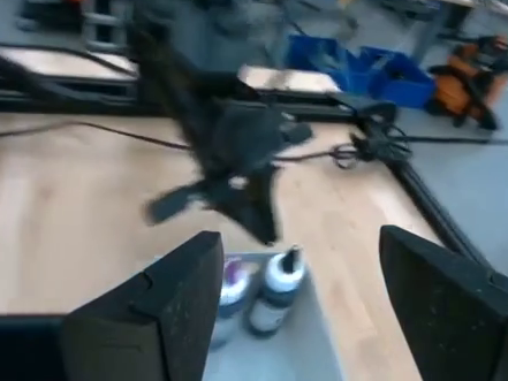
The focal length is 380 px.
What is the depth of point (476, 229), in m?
1.857
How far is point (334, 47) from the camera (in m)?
2.655
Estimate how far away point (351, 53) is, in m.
2.832
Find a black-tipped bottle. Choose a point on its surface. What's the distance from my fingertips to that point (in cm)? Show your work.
Where the fingertips would meet: pixel (302, 239), depth ~ 10.9 cm
Black-tipped bottle: pixel (283, 272), depth ~ 29.3 cm
Forward = object depth - fingertip depth = 29.3 - 10.9 = 18.4 cm
Right of the fingertips ~ 0.3 cm
Down from the fingertips ~ 5.7 cm
Straight-line distance = sqrt(forward**2 + right**2 + down**2) = sqrt(18.4**2 + 0.3**2 + 5.7**2) = 19.3 cm
